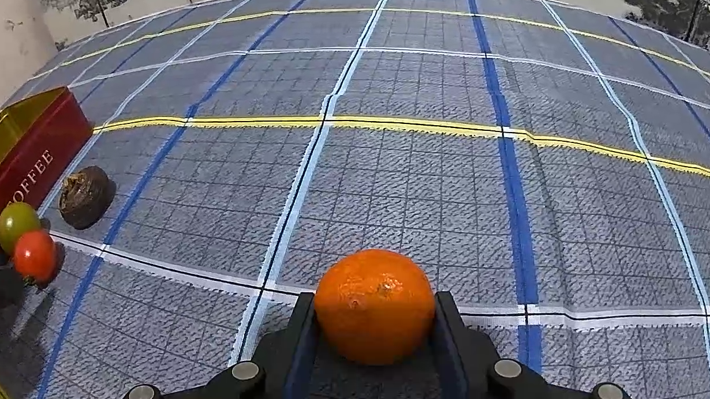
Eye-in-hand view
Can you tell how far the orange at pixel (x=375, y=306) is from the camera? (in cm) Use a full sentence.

The range from the camera to the orange at pixel (x=375, y=306) is 10.0 cm.

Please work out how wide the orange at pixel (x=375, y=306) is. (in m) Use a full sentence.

The span of the orange at pixel (x=375, y=306) from edge to edge is 0.037 m.

